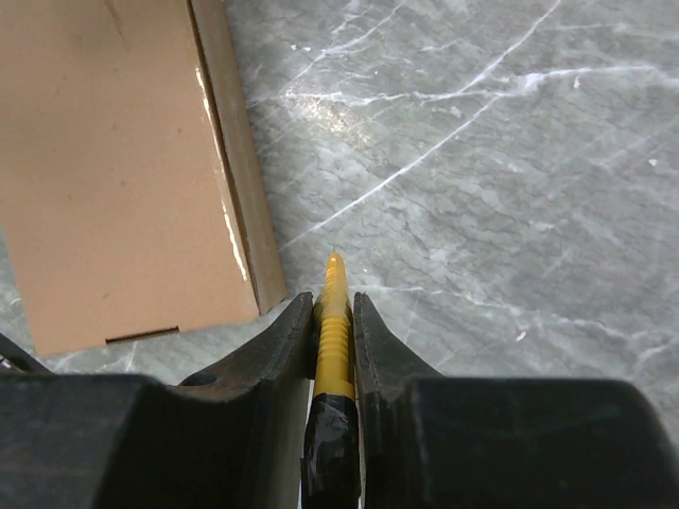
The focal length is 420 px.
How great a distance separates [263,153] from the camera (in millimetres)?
331

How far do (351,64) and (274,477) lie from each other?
0.303 metres

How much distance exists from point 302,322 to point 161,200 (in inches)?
8.22

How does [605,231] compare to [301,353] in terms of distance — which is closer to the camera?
[301,353]

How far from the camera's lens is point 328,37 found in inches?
12.35

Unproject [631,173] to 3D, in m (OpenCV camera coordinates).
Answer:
(0.202, -0.056, 0.293)

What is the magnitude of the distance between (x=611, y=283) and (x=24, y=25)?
45.0cm

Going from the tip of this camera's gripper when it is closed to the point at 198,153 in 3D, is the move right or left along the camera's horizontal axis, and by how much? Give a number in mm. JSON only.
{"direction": "left", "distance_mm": 92}

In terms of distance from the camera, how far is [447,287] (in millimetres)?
322

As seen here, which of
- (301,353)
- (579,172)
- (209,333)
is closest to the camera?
(301,353)

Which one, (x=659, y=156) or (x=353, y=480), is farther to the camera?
(x=659, y=156)

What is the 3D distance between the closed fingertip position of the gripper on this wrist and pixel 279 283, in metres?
0.182

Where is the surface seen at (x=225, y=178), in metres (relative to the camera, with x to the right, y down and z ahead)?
(-0.079, -0.048, 0.271)

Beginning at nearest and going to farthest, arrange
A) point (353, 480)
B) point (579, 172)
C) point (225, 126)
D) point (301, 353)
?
point (353, 480) < point (301, 353) < point (225, 126) < point (579, 172)

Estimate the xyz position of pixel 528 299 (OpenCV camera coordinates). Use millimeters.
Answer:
(137, 36, 314)

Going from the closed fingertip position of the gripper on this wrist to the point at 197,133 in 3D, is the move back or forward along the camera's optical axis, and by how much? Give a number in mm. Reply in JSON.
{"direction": "forward", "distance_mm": 121}

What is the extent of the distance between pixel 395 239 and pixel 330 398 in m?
0.236

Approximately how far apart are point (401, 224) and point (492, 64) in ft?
0.434

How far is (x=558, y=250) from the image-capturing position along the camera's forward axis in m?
0.307

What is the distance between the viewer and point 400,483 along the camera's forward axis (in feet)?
0.125

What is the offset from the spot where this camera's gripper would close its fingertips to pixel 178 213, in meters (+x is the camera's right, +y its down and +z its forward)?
(-0.108, -0.044, 0.130)

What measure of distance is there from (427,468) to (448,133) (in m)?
0.306

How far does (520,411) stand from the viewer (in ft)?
0.105

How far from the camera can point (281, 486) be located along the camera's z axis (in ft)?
0.255

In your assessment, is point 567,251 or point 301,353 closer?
point 301,353

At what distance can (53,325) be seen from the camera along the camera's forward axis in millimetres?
306

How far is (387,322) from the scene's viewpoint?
332mm
